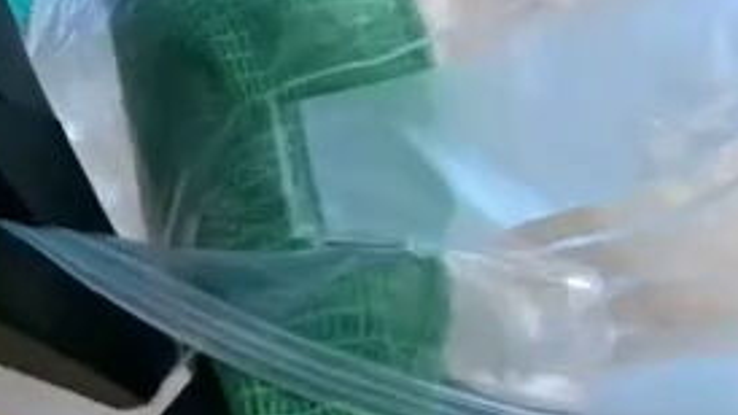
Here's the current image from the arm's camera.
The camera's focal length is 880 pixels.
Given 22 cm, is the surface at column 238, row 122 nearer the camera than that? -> Yes.
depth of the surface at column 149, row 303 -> 9 cm.
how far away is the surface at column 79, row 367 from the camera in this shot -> 10 cm.
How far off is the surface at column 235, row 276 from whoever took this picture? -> 8 cm.
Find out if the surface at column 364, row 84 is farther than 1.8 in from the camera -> Yes.
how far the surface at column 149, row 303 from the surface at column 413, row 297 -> 3 cm.
